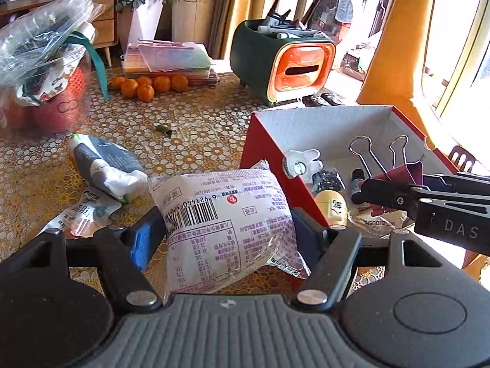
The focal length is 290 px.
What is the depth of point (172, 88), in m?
0.593
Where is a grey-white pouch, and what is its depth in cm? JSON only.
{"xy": [106, 165], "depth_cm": 31.2}
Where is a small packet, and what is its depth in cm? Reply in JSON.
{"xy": [82, 214], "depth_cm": 31.3}
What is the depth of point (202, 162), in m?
0.443
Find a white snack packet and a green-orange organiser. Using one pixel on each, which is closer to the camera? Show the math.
White snack packet: pixel (230, 206), depth ≈ 12.6 cm
Green-orange organiser: pixel (284, 62), depth ≈ 53.4 cm
Comparison: 12.6 < 53.4
Answer: white snack packet
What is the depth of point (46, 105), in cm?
40.1
